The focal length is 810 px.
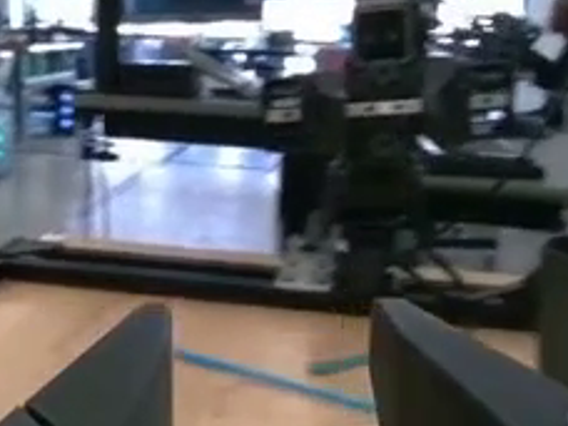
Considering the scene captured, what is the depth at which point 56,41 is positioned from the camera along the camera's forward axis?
5188mm

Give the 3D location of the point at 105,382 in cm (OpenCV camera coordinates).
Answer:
(-1.8, 1.7, 8.0)

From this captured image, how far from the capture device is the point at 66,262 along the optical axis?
0.816 metres

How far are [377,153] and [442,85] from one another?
0.069 metres

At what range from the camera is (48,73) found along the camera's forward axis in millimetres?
5339

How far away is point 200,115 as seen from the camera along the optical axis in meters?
1.199

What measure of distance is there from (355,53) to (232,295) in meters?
0.279

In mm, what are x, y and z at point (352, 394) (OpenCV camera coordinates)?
(47, 132, 603)

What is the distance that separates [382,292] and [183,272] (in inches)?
7.63

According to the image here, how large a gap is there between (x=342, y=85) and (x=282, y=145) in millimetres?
65

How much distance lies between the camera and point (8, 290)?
76.3 centimetres

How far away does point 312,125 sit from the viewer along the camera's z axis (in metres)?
0.592

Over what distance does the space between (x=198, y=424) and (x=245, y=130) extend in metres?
0.706

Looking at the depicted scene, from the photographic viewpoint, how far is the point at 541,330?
55.5 centimetres

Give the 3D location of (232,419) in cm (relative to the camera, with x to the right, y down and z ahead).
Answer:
(-3.7, 14.1, 55.4)

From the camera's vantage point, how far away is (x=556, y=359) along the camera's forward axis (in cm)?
54.5

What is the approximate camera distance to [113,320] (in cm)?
71.0
